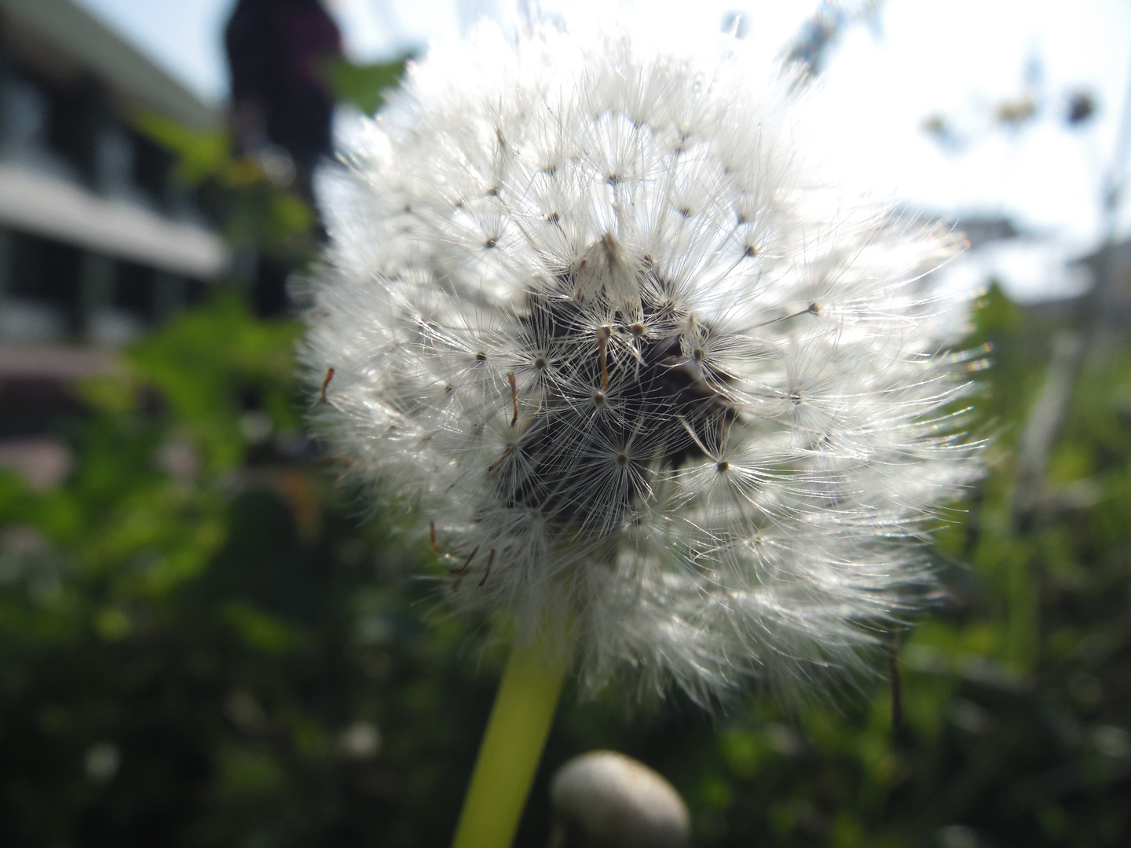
* **distance camera to the dandelion seed:** 0.048 m
* **pixel (726, 106) depth from viewpoint:** 0.048 m
* **sensor-to-pixel (729, 51) distance:** 0.049 m
* **pixel (617, 177) depth estimate:** 0.047 m
* **camera range to pixel (794, 162):** 0.048 m
